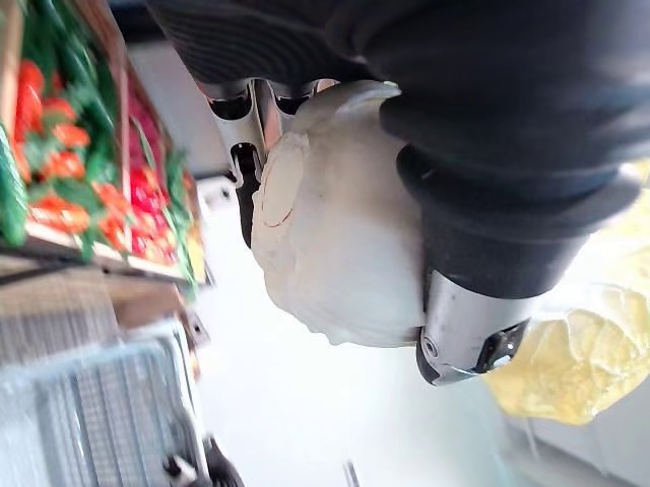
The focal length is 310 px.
the point at column 632, row 71 distance from viewpoint: 4.1 centimeters.
Euclidean distance the point at column 287, row 196 to the point at column 461, row 21: 6.5 centimeters.
the point at column 407, row 329 depth value: 9.5 centimeters.
the point at column 461, row 21 distance from lens: 4.2 centimeters.
